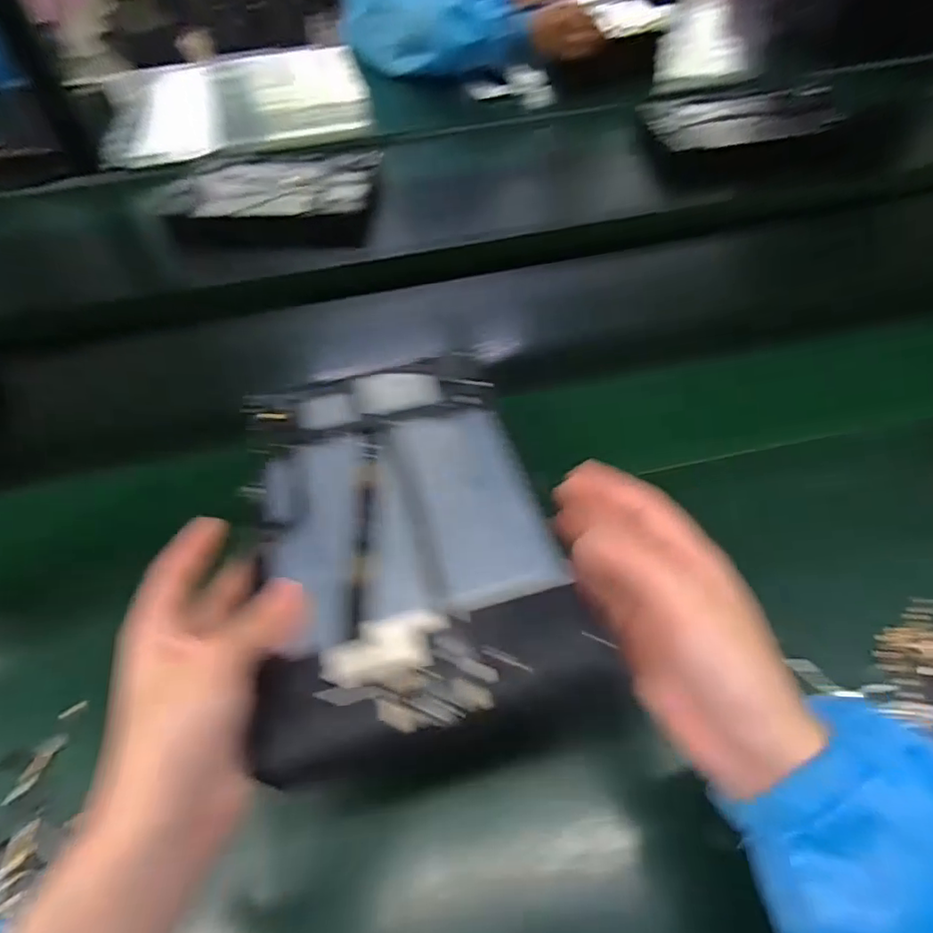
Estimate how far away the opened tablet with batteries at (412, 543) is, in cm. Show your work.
Endpoints: (434, 355), (434, 753)
Real size: about 21.1 cm
Apparent size = 753 - 355 = 398 px
Focal length: about 580 px
Depth = focal length * real size / apparent size = 580 * 21.1 / 398 = 30.7 cm
